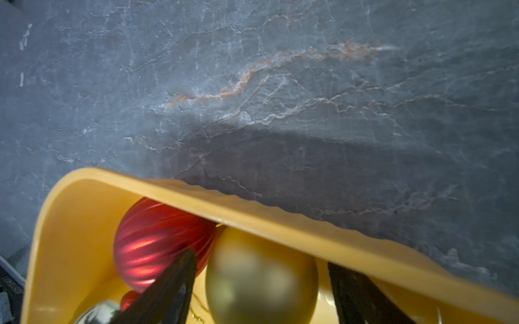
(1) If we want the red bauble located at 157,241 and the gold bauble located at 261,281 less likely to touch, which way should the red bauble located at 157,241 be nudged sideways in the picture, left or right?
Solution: Left.
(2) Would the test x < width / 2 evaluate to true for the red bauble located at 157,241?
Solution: Yes.
